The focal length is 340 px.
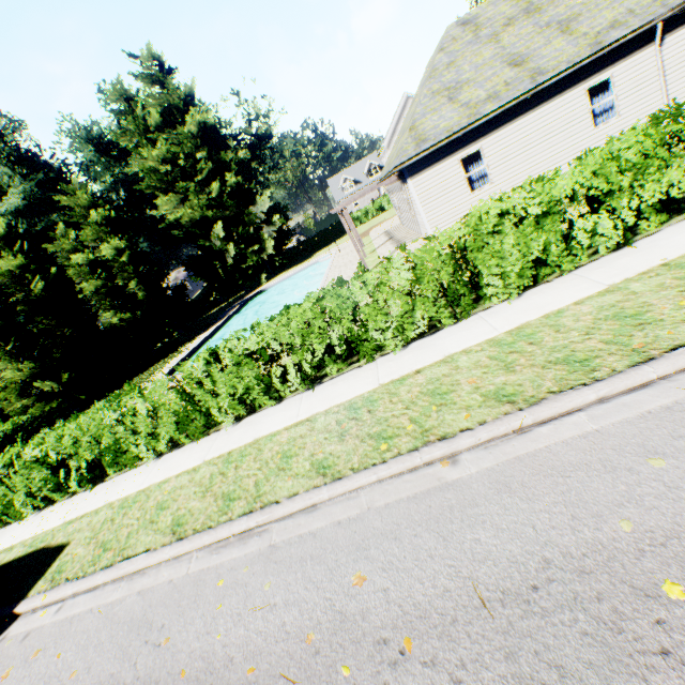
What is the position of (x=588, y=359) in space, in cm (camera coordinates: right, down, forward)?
(305, 21, 425)

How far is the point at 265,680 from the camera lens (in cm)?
298

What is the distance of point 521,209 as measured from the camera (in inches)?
267

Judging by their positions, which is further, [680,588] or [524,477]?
[524,477]

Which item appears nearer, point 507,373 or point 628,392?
point 628,392

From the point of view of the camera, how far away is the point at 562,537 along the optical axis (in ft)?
9.25

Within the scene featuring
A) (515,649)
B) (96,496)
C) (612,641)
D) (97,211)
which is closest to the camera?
(612,641)

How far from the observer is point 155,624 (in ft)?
13.5

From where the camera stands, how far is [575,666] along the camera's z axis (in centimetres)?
217

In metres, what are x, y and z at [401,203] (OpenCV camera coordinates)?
(3.38, -7.89, 19.50)

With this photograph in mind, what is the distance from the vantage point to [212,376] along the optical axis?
7.59m

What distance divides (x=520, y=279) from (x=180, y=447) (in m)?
8.40

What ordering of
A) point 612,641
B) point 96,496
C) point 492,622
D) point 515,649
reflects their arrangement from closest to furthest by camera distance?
1. point 612,641
2. point 515,649
3. point 492,622
4. point 96,496

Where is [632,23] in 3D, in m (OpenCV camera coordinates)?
(10.29, -11.35, 12.17)

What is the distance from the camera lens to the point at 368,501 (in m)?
4.16

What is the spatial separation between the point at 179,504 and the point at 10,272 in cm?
2633

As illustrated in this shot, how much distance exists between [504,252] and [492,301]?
96 cm

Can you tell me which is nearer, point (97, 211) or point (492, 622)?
point (492, 622)

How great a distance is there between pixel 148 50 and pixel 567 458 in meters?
47.6

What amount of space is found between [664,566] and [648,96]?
1779cm

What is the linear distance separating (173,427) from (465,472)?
688 cm

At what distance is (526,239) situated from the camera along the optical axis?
6152 mm

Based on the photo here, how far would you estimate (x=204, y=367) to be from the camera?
7.49 metres
